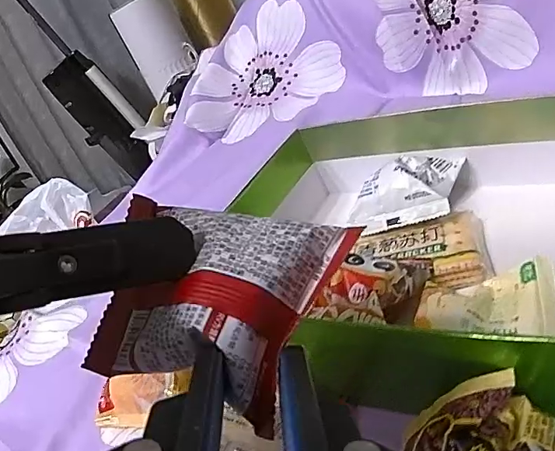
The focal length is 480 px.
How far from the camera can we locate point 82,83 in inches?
50.94

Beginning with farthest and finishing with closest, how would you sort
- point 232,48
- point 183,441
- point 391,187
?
point 232,48
point 391,187
point 183,441

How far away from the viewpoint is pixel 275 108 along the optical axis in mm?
647

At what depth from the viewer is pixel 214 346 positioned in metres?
0.117

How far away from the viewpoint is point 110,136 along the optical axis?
4.581 ft

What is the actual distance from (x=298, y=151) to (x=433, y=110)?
12.0cm

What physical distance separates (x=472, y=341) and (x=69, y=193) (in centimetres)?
83.0

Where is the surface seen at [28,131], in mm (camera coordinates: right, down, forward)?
(-1213, -472, 2083)

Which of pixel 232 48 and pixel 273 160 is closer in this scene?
pixel 273 160

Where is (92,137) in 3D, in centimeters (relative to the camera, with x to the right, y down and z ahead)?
(-56.9, -27.6, 138.0)

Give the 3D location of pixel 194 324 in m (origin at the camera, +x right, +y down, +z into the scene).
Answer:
(-0.022, 0.026, 0.123)

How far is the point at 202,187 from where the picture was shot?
21.15 inches

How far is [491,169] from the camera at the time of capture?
0.324 m

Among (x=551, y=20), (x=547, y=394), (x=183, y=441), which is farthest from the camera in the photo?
(x=551, y=20)

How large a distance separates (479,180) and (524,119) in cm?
6.3

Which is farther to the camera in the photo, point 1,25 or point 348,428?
point 1,25

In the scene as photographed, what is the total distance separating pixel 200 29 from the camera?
1.234m

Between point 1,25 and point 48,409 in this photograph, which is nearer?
point 48,409

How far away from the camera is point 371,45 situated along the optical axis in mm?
577

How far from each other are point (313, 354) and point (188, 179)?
390mm

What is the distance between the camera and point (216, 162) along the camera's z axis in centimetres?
57.6

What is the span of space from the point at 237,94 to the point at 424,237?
0.467m

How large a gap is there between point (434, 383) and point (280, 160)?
0.228 metres
